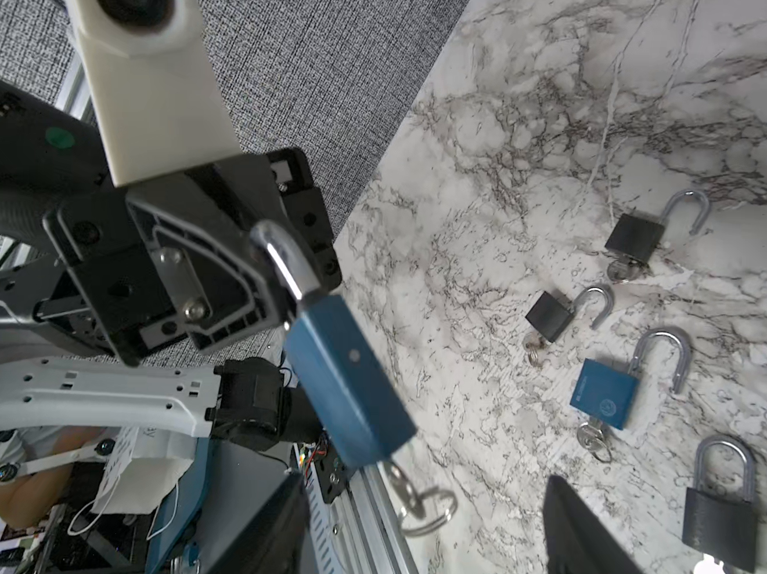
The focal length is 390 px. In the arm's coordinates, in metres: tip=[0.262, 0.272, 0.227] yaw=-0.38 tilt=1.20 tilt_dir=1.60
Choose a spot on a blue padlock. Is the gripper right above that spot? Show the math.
Blue padlock: pixel (604, 389)
Going straight down, the gripper lands at: (684, 515)
Error right in the image ≈ -0.025 m
Error up in the image ≈ 0.072 m
Image right, in the arm's axes = (cos(yaw), sin(yaw)) = (cos(-0.38), sin(-0.38)) = (0.929, -0.371)
Image up, in the arm's axes = (-sin(yaw), cos(yaw)) = (0.371, 0.929)
Move = error right × image right + error up × image up = -0.025 × (0.929, -0.371) + 0.072 × (0.371, 0.929) = (0.003, 0.076) m
Target = tip + move = (0.262, 0.272) + (0.003, 0.076) = (0.265, 0.348) m
Distance to move = √(0.003² + 0.076²) = 0.076 m
Lined up (within 0.02 m)? 0.076 ≥ 0.02, so no
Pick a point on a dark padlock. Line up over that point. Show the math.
Dark padlock: pixel (720, 523)
Going straight down, the gripper lands at: (684, 515)
Error right in the image ≈ 0.017 m
Error up in the image ≈ -0.003 m
Image right, in the arm's axes = (cos(yaw), sin(yaw)) = (cos(-0.38), sin(-0.38)) = (0.929, -0.371)
Image up, in the arm's axes = (-sin(yaw), cos(yaw)) = (0.371, 0.929)
Move = error right × image right + error up × image up = 0.017 × (0.929, -0.371) + (-0.003) × (0.371, 0.929) = (0.015, -0.009) m
Target = tip + move = (0.262, 0.272) + (0.015, -0.009) = (0.277, 0.263) m
Distance to move = √(0.015² + (-0.009)²) = 0.017 m
Lined up to begin with (within 0.02 m)? 0.017 < 0.02, so yes
